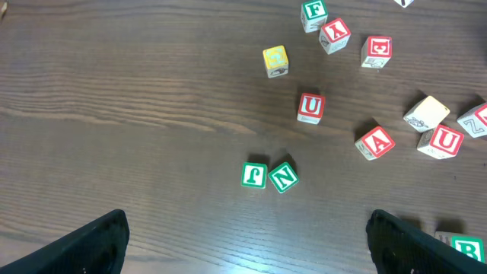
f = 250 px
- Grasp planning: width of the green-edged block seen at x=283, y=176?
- Roughly 2.9 centimeters
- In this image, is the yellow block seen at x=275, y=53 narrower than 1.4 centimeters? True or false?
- False
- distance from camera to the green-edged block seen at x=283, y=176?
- Roughly 30.9 centimeters
